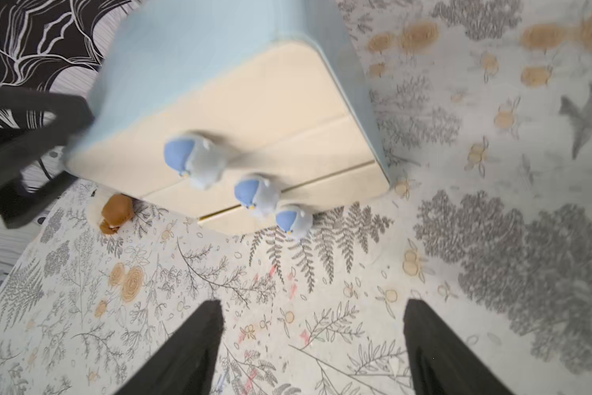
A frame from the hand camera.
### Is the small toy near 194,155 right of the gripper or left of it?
Left

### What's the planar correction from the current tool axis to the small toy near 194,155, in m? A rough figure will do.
Left by 0.06m / up by 0.03m

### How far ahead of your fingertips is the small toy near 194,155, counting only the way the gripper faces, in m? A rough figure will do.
0.06m

